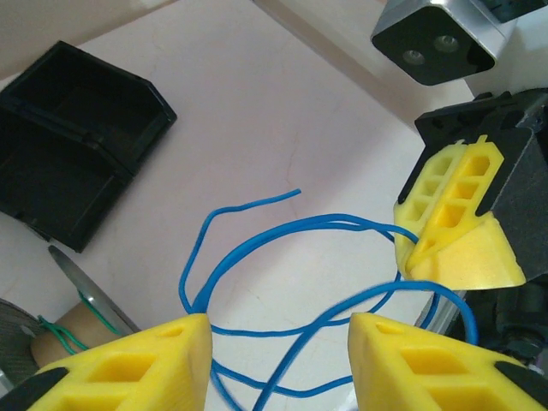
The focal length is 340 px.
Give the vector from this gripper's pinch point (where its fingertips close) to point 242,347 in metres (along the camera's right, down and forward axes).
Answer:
(-0.042, 0.146, 0.333)

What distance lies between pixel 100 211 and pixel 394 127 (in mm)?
527

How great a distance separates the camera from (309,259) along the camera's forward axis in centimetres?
49.5

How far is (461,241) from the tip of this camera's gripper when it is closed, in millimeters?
79

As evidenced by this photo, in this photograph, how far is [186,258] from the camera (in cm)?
45.8

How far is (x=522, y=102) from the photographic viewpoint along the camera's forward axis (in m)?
0.140

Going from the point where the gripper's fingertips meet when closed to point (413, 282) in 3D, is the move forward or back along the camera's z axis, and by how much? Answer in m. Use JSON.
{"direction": "forward", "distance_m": 0.043}

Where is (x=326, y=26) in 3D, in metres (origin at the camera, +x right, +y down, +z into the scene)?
(0.111, -0.379, 0.709)

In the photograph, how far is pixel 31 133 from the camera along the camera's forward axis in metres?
0.443

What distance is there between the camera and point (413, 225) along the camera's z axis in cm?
15.0

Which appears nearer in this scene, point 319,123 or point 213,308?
point 213,308

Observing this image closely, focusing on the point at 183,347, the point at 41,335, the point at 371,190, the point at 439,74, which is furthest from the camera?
the point at 371,190

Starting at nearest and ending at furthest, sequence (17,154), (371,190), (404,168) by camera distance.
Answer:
1. (17,154)
2. (371,190)
3. (404,168)

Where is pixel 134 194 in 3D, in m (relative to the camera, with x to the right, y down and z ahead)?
(-0.200, -0.015, 0.479)

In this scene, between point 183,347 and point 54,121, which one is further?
point 54,121

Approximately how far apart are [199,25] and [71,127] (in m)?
0.357

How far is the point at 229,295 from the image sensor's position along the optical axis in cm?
44.9

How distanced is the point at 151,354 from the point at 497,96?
183 millimetres

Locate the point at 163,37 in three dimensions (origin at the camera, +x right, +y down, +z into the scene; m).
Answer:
(-0.205, -0.308, 0.613)

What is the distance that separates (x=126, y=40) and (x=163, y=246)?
1.275 ft

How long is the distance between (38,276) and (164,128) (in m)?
0.255

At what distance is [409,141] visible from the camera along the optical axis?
2.097 feet

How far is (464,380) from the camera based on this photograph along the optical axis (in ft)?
0.195

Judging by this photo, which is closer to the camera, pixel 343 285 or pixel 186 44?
pixel 343 285

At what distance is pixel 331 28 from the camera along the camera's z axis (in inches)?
27.74

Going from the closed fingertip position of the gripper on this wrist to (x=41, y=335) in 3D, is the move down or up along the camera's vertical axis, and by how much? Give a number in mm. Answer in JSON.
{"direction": "down", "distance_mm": 75}

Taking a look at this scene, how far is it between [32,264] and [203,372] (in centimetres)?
43.3
